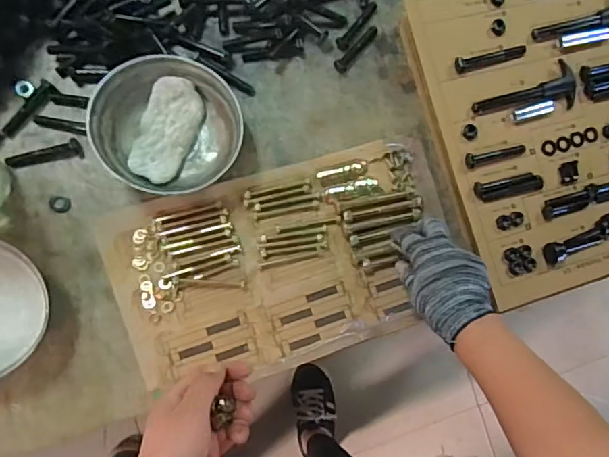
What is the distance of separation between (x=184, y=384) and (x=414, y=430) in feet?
3.27

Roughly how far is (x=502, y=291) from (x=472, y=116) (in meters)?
0.21

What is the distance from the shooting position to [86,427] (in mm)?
605

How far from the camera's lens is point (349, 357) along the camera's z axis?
1311 mm

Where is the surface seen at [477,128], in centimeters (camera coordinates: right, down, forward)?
(20.9, -12.0, 61.6)

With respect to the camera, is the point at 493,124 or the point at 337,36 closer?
the point at 493,124

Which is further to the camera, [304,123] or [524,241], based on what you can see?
[304,123]

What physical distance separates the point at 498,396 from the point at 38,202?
0.53 m

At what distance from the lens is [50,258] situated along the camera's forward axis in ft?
2.08

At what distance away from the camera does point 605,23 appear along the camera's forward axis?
0.63 meters

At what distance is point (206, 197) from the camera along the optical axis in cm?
63.7

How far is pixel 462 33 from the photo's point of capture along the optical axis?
2.075 ft

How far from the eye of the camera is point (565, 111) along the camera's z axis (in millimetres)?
627

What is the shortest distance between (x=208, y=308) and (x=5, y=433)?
0.24 metres

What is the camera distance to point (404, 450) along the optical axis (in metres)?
1.32

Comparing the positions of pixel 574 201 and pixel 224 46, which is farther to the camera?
pixel 224 46

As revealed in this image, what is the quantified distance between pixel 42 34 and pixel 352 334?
0.47m

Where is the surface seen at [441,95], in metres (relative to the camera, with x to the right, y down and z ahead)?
(0.167, -0.158, 0.627)

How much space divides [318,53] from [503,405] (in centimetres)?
47.6

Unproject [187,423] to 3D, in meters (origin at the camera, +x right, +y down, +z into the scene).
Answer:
(-0.091, 0.157, 0.428)

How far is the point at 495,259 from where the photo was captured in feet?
1.93
